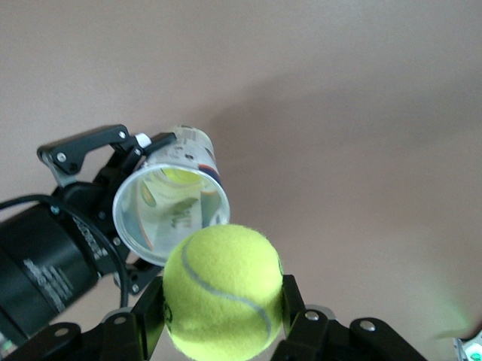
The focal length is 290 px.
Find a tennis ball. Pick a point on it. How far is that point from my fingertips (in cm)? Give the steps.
Where the fingertips would meet: at (223, 287), depth ~ 16.4 cm
Tennis ball: at (223, 281), depth ~ 12.6 cm
Ahead = object depth - fingertip depth = 12.6 - 16.4 = -3.8 cm
Right of the fingertips ~ 0.2 cm
Down from the fingertips ~ -1.6 cm
Distance = sqrt(ahead**2 + right**2 + down**2) = sqrt((-3.8)**2 + 0.2**2 + (-1.6)**2) = 4.1 cm
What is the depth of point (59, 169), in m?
0.187
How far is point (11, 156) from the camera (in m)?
0.460
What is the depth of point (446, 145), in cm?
40.5
